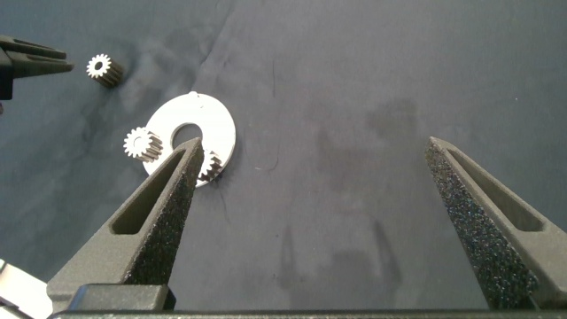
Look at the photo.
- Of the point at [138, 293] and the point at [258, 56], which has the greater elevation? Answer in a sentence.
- The point at [138, 293] is higher.
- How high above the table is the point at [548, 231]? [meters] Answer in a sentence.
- It's 0.262 metres up.
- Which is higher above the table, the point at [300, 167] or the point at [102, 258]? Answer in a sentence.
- It's the point at [102, 258].
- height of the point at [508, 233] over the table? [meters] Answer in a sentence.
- Its height is 0.264 metres.
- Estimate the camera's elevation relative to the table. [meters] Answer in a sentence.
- The camera is at 0.352 metres.
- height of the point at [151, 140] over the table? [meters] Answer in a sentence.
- It's 0.031 metres up.
